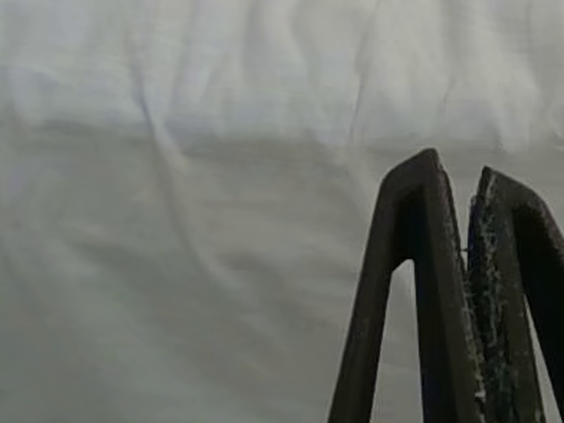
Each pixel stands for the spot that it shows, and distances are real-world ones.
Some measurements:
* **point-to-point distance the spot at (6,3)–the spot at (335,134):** 134 mm.
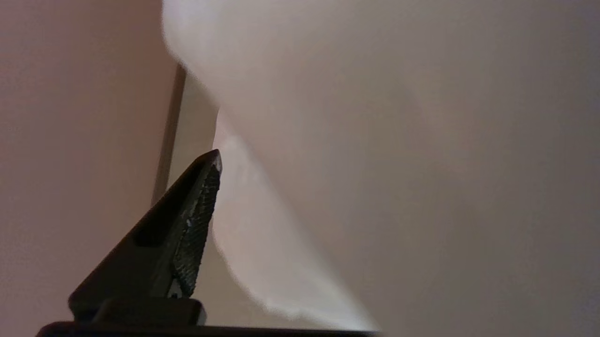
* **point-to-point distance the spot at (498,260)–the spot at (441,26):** 109 mm.
